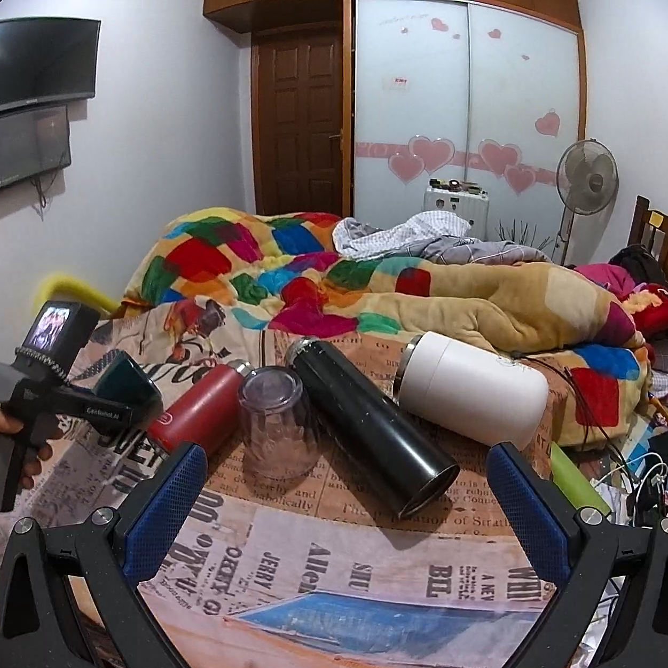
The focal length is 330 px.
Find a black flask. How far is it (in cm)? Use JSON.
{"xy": [371, 422], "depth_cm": 25.7}
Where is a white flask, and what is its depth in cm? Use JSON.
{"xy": [467, 395], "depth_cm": 27.0}
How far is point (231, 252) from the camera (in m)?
0.810
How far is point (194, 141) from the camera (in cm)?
173.0
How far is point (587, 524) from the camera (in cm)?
6.1
